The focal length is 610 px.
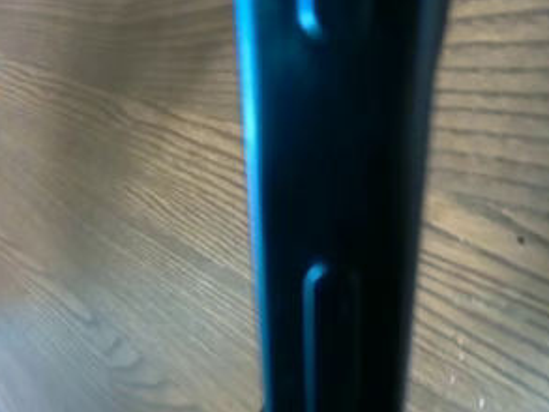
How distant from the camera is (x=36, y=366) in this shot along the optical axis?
0.566 m

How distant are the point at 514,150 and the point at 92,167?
0.314 meters

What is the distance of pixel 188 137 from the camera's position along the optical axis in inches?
12.90

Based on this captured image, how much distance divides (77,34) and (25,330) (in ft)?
0.956

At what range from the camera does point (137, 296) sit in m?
0.395

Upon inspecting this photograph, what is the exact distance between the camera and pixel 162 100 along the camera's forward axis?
13.62 inches

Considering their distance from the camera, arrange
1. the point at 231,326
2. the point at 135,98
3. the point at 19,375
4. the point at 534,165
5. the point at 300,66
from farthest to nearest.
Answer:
the point at 19,375 → the point at 135,98 → the point at 231,326 → the point at 534,165 → the point at 300,66

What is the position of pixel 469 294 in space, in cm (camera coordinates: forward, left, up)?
(20.0, -6.6, -3.0)

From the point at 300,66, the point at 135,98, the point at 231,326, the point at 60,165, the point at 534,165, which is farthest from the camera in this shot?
the point at 60,165

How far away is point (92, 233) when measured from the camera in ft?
1.441

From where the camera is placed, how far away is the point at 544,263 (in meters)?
0.178

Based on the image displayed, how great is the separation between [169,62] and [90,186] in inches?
5.34

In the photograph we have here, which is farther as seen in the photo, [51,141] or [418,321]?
[51,141]

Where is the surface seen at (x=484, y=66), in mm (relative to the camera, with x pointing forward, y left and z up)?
(187, -67, 44)

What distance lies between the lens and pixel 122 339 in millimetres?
419

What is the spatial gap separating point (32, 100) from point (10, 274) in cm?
18.3

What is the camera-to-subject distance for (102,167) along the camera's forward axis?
0.414m

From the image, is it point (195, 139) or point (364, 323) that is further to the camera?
point (195, 139)

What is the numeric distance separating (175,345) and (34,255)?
22.9 cm

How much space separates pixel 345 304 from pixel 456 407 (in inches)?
7.11

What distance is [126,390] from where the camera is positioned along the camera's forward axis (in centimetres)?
42.2

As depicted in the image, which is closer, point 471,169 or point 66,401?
point 471,169

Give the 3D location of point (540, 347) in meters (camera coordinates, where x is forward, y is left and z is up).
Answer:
(0.181, -0.083, -0.044)
